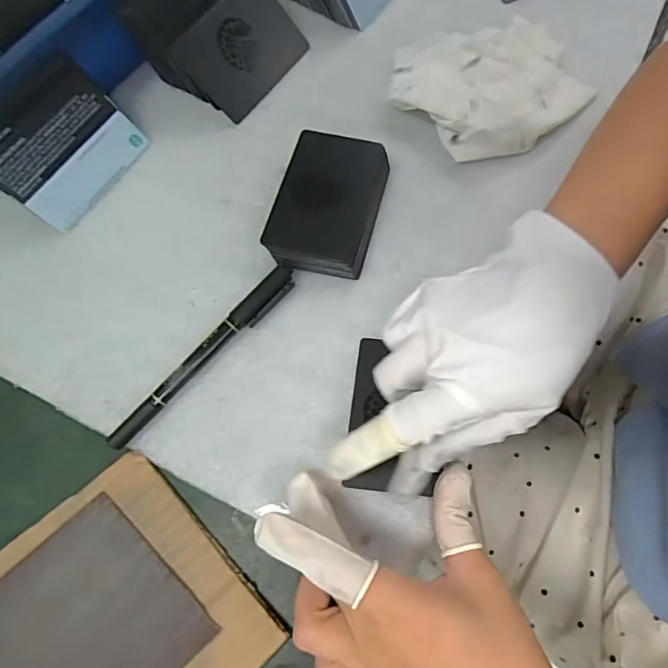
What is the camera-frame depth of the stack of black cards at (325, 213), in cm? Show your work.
Opposite edges: (345, 136), (306, 270)
Actual span across the line of sight ≈ 8.7 cm
Span in the image = √((345 − 306)² + (270 − 136)²) = 140 px
Focal length ≈ 490 px
Depth = focal length × actual span ÷ span in the image = 490 × 8.7 ÷ 140 = 30.4 cm
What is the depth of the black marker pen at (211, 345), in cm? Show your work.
Opposite edges: (292, 269), (114, 447)
Actual span across the line of sight ≈ 14.5 cm
Span in the image = √((292 − 114)² + (447 − 269)²) = 252 px
Depth = focal length × actual span ÷ span in the image = 490 × 14.5 ÷ 252 = 28.2 cm
